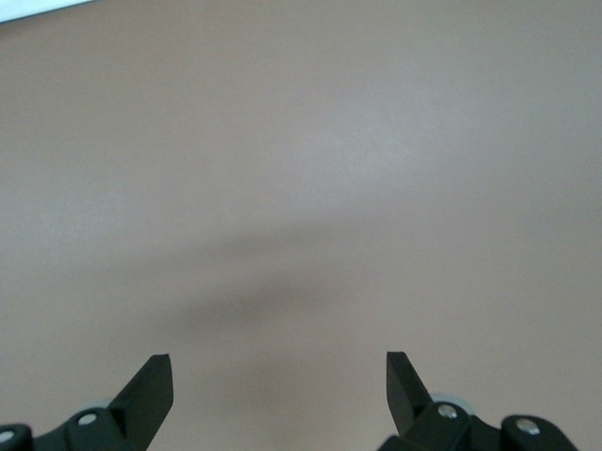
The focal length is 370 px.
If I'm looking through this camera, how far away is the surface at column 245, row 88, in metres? 0.555 metres
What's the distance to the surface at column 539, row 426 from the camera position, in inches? 3.6 inches
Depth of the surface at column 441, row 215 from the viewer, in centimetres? 55.9 centimetres
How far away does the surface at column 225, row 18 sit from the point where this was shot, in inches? 21.8 inches
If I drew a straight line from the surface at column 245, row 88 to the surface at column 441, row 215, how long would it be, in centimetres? 35.8 centimetres
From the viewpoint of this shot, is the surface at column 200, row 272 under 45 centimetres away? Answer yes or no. no
